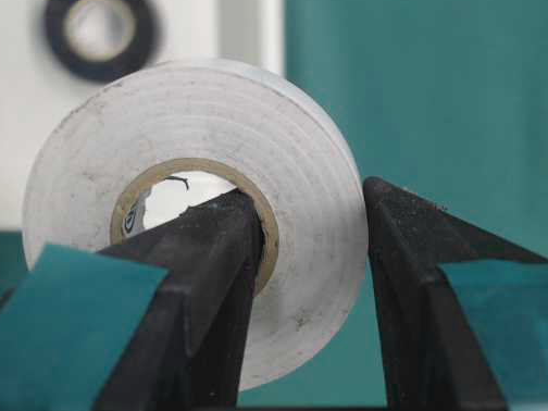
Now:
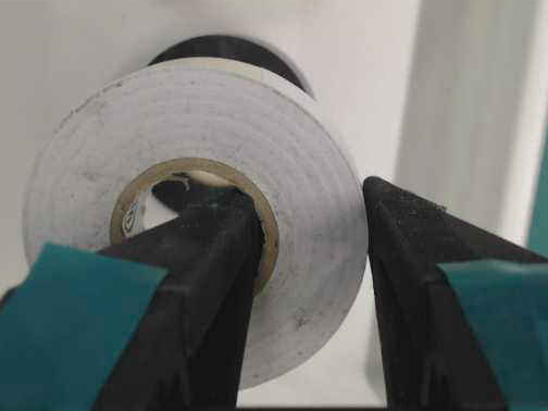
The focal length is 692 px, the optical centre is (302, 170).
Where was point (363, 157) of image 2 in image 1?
[198, 39]
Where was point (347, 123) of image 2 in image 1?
[185, 19]
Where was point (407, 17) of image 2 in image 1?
out of view
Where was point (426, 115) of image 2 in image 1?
[233, 8]
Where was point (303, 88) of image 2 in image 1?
out of view
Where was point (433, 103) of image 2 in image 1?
[236, 0]
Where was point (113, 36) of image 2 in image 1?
out of view
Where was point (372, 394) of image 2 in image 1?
hidden
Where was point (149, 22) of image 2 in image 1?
out of view
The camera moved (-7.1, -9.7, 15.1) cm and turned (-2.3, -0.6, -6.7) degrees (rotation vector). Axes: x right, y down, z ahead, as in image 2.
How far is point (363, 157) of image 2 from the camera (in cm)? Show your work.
Same point in image 1: (198, 39)
Lens distortion: small
Corrected for the turn = (198, 39) rotated by (2.3, 0.6, 6.7) degrees = (222, -1)
Shift in y = -1 - 157 = -158 px
Pixels from centre = -1 - 170 = -171 px
Depth = (focal length * move down - pixels from centre * move ahead) / shift = (692 * (-9.7) - (-171) * 15.1) / (-158) = (-6712.4 - (-2582.1)) / (-158) = -4130.3 / (-158) = 26.1 cm
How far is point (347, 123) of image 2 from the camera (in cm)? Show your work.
Same point in image 1: (185, 19)
Lens distortion: small
Corrected for the turn = (185, 19) rotated by (2.3, 0.6, 6.7) degrees = (211, -22)
Shift in y = -22 - 123 = -145 px
Pixels from centre = -22 - 170 = -192 px
Depth = (focal length * move down - pixels from centre * move ahead) / shift = (692 * (-9.7) - (-192) * 15.1) / (-145) = (-6712.4 - (-2899.2)) / (-145) = -3813.2 / (-145) = 26.3 cm
